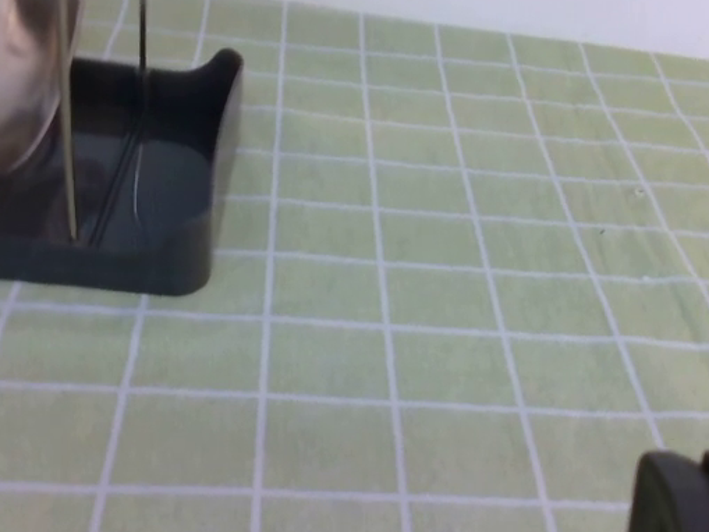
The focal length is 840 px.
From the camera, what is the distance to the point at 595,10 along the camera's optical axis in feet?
1.875

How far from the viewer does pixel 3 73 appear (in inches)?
13.58

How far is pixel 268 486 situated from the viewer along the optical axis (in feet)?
0.929

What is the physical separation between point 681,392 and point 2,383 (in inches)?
10.32

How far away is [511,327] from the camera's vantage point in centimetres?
36.0

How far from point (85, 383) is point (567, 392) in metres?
0.185

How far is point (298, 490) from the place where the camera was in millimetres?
283

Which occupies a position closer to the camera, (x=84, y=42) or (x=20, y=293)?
(x=20, y=293)

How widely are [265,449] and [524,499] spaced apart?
0.092 meters

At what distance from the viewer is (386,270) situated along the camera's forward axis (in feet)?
1.232

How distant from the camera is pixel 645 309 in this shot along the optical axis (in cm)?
38.2

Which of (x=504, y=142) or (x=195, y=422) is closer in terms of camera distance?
(x=195, y=422)

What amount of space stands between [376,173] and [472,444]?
0.170 metres

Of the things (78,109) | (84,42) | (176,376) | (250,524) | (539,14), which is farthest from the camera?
(539,14)

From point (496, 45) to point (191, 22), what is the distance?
0.197 metres

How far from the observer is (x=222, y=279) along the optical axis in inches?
14.00

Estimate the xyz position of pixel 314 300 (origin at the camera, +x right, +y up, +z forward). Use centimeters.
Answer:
(-1.7, -1.4, 35.4)

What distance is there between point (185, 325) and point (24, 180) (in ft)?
0.383

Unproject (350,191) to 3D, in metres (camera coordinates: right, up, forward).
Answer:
(-0.002, 0.037, 0.416)

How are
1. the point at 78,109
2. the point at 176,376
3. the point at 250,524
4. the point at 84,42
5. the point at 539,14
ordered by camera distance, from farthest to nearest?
the point at 539,14 > the point at 84,42 > the point at 78,109 > the point at 176,376 > the point at 250,524

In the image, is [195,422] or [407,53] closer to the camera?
[195,422]

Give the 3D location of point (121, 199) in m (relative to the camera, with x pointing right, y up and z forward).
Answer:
(-0.106, 0.030, 0.388)

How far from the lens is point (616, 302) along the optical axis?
0.383 m
